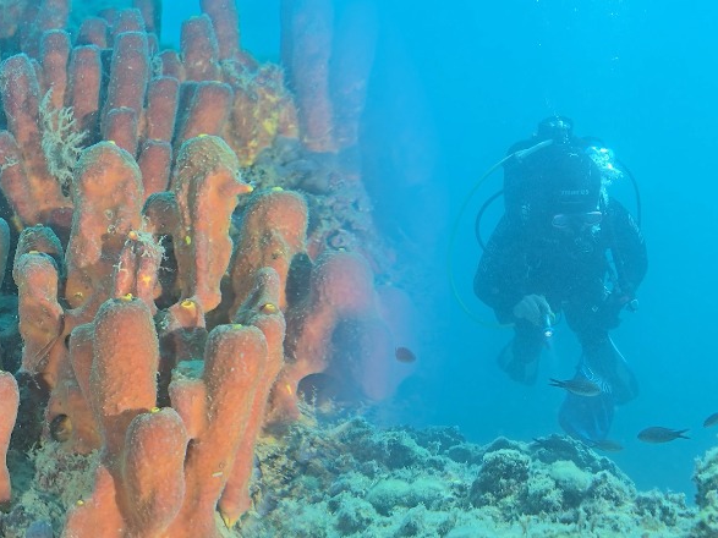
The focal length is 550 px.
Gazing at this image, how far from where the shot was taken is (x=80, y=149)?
137 inches

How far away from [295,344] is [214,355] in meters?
1.55

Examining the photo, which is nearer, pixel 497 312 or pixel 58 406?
pixel 58 406

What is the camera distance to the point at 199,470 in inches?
75.2

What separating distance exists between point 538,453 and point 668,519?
2.52 metres

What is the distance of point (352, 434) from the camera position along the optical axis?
401 cm

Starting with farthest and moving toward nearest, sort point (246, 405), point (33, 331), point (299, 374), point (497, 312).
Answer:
point (497, 312), point (299, 374), point (33, 331), point (246, 405)

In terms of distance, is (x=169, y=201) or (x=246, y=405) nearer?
(x=246, y=405)

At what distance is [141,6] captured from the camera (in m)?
6.14

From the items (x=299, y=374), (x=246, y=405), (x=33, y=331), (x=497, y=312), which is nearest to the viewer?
(x=246, y=405)

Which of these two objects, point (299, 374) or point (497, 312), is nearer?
point (299, 374)

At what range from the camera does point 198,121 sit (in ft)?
12.6

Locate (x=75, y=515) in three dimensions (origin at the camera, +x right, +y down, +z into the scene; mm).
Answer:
(-953, 827, 1814)

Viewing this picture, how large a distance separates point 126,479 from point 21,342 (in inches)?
53.9

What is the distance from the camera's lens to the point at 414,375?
41.8ft

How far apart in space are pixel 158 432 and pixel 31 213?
7.34 feet

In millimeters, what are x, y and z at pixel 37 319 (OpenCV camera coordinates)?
(-1412, 223, 2365)

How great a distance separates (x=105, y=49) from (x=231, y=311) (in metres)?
3.46

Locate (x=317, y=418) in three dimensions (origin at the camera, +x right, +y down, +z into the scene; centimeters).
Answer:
(-34, 120, 443)

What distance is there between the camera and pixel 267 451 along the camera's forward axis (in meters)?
3.10

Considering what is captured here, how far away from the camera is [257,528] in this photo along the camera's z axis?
2.47 m

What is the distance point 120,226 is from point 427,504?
2.07 meters

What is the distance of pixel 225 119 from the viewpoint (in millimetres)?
3995
